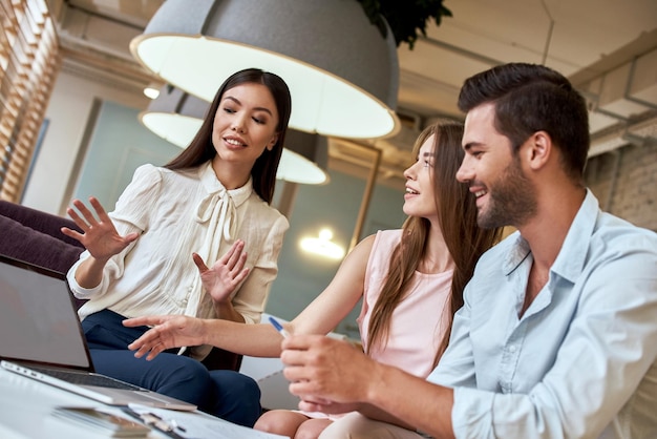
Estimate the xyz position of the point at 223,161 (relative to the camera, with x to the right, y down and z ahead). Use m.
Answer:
(-0.31, -0.17, 2.23)

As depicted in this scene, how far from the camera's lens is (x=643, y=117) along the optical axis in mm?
6117

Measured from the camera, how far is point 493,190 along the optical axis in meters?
1.37

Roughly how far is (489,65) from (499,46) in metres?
0.39

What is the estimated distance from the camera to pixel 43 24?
5.80 meters

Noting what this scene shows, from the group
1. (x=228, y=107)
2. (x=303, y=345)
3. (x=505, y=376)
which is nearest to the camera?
(x=303, y=345)

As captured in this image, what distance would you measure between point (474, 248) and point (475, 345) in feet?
1.81

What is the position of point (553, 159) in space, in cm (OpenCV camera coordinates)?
(40, -11, 134)

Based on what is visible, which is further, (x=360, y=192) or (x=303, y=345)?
(x=360, y=192)

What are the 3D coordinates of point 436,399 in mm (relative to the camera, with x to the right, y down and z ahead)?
(160, 268, 1140)

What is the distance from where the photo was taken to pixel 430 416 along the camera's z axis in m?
1.14

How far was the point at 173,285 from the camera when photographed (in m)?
2.05

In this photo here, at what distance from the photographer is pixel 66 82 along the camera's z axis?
332 inches

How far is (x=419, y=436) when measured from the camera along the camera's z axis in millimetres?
1547

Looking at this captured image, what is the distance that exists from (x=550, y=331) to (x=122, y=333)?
3.75 ft

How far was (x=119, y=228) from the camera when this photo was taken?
6.68 feet

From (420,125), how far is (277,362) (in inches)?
186

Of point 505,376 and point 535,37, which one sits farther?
point 535,37

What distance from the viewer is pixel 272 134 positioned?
226cm

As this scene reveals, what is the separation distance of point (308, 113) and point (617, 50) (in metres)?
3.75

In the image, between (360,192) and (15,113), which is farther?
(360,192)

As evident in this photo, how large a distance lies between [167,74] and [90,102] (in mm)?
6118

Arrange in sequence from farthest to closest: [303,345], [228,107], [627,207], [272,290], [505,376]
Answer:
1. [272,290]
2. [627,207]
3. [228,107]
4. [505,376]
5. [303,345]
